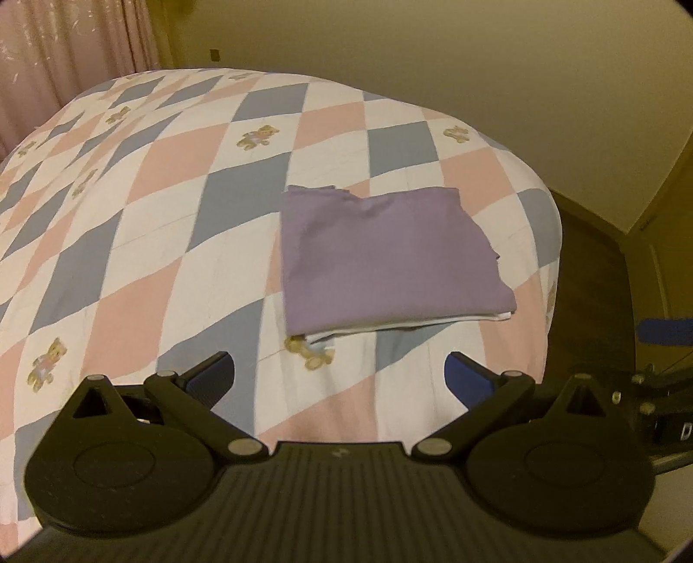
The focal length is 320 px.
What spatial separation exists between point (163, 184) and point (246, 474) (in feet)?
1.59

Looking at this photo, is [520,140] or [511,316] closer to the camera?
[511,316]

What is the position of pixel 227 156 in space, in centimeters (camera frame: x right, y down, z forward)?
(-18.3, -19.5, 47.7)

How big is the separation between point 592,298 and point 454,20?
1.36m

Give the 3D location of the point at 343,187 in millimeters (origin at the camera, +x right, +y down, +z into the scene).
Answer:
(6, -128, 454)

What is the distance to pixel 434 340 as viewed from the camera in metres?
0.33

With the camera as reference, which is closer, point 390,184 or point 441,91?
point 390,184

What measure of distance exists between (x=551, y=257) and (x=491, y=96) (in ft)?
3.91

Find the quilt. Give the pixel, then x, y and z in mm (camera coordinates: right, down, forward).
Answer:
(182, 225), at (-216, -69, 403)

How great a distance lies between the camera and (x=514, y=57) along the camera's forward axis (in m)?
1.00

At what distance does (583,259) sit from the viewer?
1.21m

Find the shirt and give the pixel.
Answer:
(386, 256)

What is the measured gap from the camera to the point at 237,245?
0.38 m

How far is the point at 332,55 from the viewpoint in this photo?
54.87 inches

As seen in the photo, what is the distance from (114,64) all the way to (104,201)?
1646 mm

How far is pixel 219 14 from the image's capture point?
4.489 ft

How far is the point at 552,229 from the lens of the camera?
0.45 m

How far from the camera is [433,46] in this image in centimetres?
114.2

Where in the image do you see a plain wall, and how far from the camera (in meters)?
(477, 65), 1.120 meters

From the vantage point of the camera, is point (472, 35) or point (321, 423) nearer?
point (321, 423)
